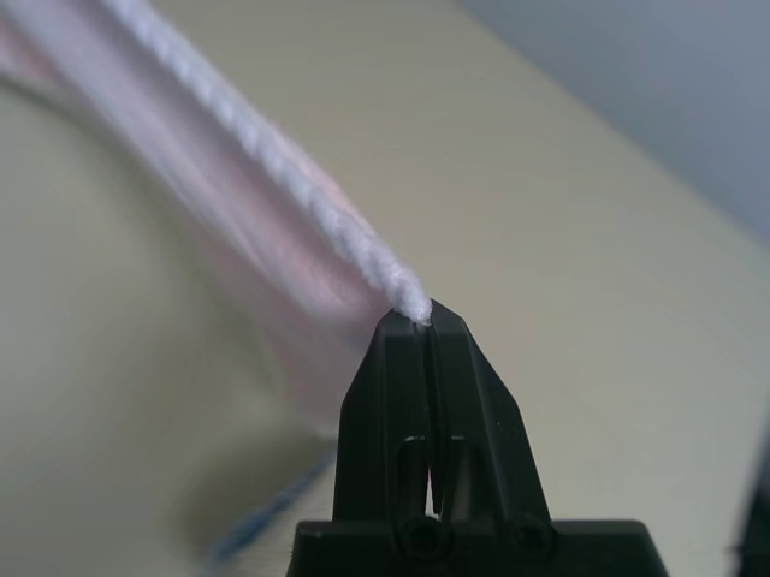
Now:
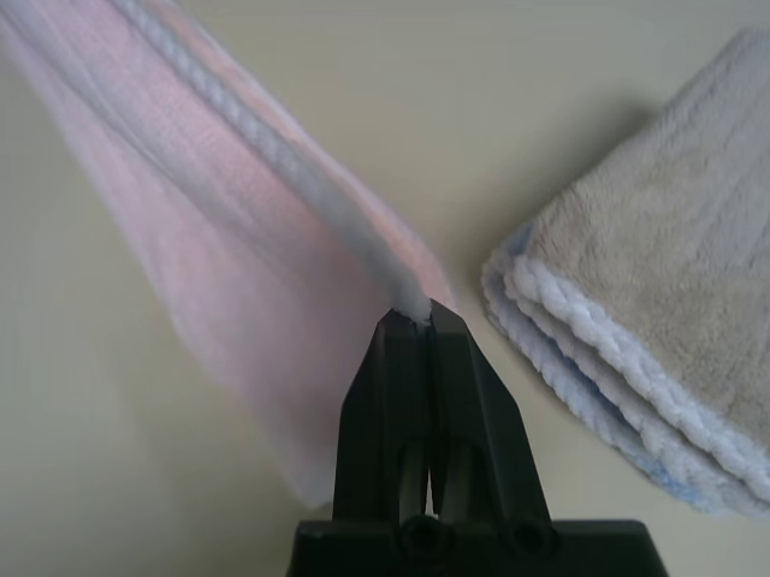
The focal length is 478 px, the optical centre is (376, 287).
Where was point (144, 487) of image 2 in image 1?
out of view
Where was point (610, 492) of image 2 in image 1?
out of view
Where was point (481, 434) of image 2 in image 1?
on the gripper
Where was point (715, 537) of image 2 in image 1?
out of view
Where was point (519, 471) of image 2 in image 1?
on the gripper
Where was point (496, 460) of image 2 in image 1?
on the gripper
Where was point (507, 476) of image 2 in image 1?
on the gripper
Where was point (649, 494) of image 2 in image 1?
out of view
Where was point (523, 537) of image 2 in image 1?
on the gripper
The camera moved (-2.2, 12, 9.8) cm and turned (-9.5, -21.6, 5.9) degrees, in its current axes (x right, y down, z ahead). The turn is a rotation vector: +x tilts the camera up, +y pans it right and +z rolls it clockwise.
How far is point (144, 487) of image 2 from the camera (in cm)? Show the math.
Same point in image 1: out of view, so can't triangulate
Depth by eye ≈ 18.1 cm
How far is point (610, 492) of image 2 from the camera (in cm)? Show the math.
Same point in image 1: out of view, so can't triangulate
Depth by eye ≈ 18.8 cm
